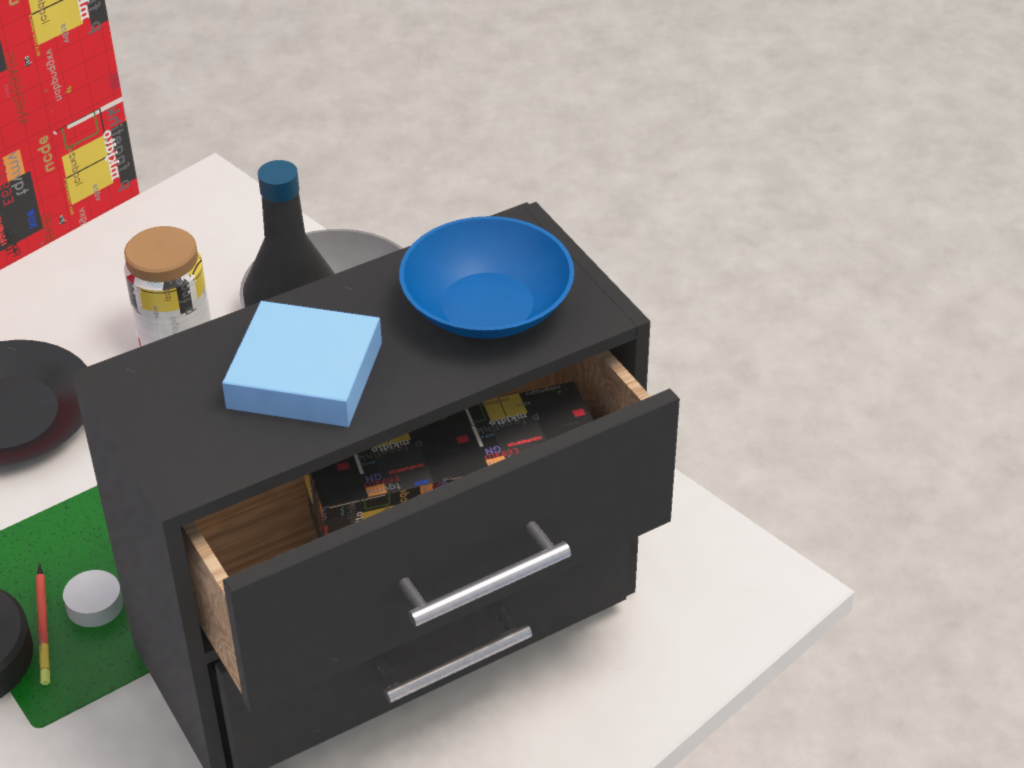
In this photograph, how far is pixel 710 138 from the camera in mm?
3330

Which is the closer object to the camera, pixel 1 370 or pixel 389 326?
pixel 389 326

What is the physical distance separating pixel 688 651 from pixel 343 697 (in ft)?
0.91

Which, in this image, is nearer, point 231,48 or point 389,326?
point 389,326

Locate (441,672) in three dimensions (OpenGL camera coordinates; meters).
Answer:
(-0.051, -0.207, -1.390)

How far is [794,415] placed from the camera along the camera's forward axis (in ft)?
9.32

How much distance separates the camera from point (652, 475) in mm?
1347

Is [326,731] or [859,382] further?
[859,382]

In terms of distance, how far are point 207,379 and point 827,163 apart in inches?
84.17

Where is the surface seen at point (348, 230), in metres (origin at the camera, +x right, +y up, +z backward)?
(-0.153, 0.144, -1.813)

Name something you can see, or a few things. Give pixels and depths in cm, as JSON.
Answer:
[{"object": "cap", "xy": [93, 598], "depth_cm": 152.2}, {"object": "jar", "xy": [165, 283], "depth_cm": 167.0}]

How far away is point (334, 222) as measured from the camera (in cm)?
317.4

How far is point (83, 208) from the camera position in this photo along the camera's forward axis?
212.9cm

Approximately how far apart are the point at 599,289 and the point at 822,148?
6.636 ft

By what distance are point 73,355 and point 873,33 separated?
2200 millimetres

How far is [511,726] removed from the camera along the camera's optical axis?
1454 millimetres

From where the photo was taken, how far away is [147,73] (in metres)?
3.48

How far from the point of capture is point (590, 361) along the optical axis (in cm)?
139.1
